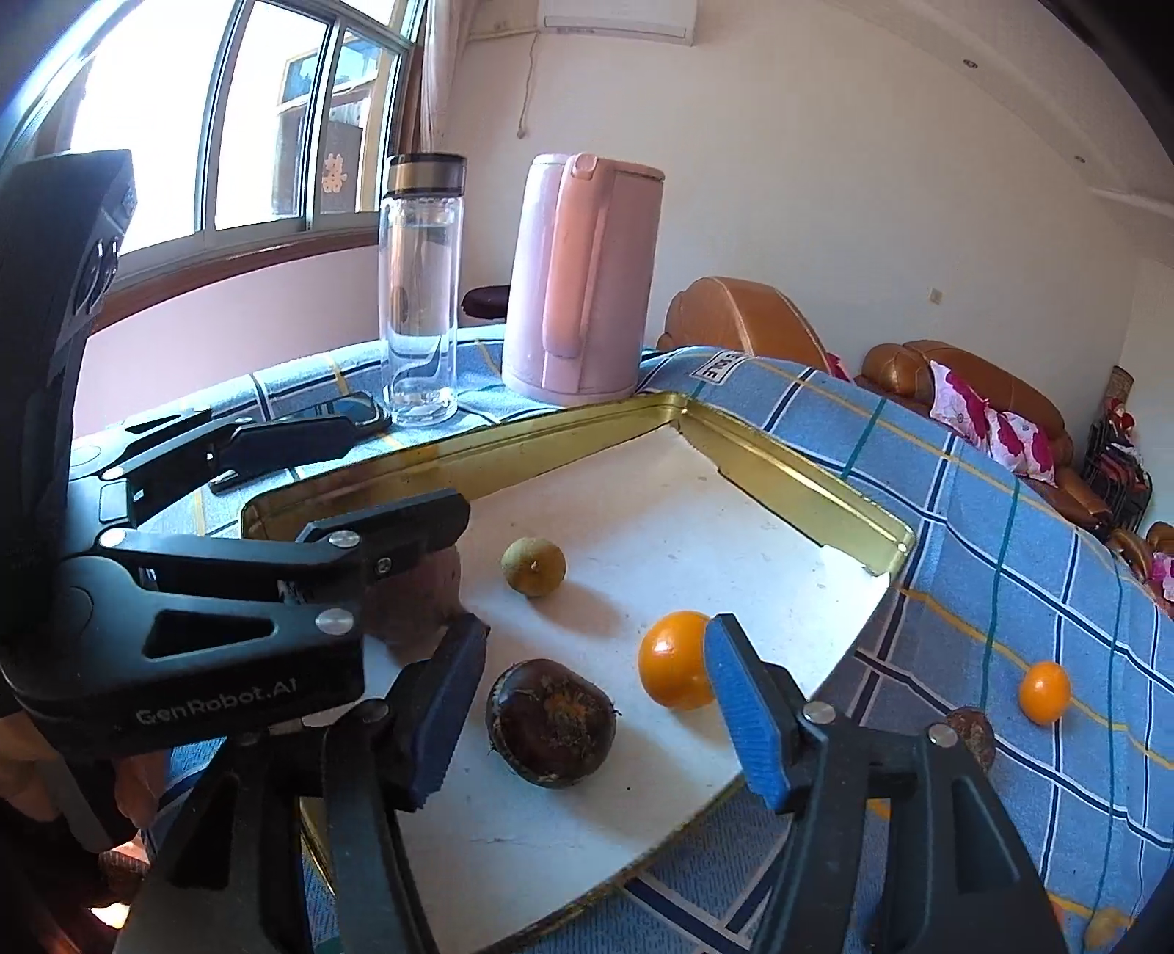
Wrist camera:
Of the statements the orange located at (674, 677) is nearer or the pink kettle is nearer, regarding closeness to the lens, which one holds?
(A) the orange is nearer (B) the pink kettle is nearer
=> A
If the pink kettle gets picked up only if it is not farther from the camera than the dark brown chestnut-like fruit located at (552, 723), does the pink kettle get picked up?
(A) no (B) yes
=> A
